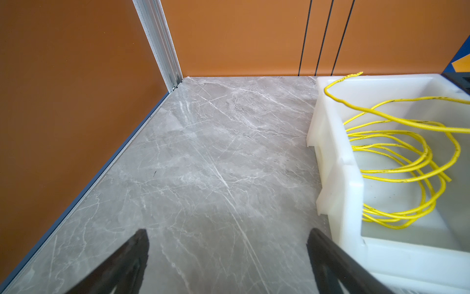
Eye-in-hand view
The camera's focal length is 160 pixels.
Question: How far must the fingertips go to be at the yellow coil near (410, 166)? I need it in inches. Leave out the unit.
Answer: 6.8

